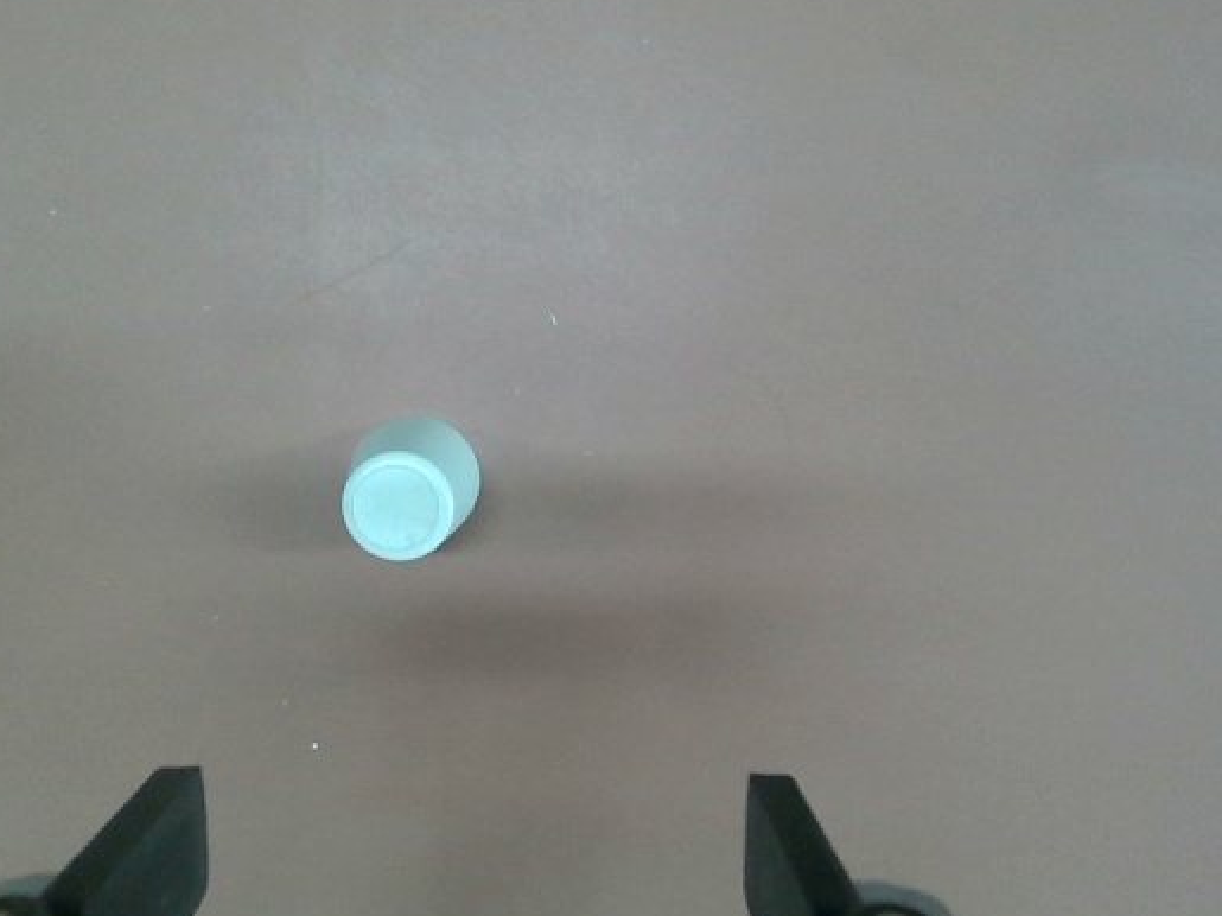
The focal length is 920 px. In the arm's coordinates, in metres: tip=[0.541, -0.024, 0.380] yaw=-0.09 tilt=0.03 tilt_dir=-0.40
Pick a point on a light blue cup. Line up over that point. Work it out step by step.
Light blue cup: at (411, 487)
Going straight down, the gripper lands at: (506, 483)
Gap right in the image: about -0.046 m
Gap up in the image: about 0.011 m
Image right, in the arm's axes = (cos(yaw), sin(yaw)) = (cos(-0.09), sin(-0.09)) = (0.996, -0.090)
Image up, in the arm's axes = (-sin(yaw), cos(yaw)) = (0.090, 0.996)
Move = gap right * image right + gap up * image up = -0.046 * (0.996, -0.090) + 0.011 * (0.090, 0.996) = (-0.045, 0.015) m
Goal = tip + move = (0.541, -0.024) + (-0.045, 0.015) = (0.496, -0.009) m
Distance to move = sqrt((-0.045)^2 + 0.015^2) = 0.047 m
Lined up to begin with (within 0.02 m)? 0.047 >= 0.02, so no
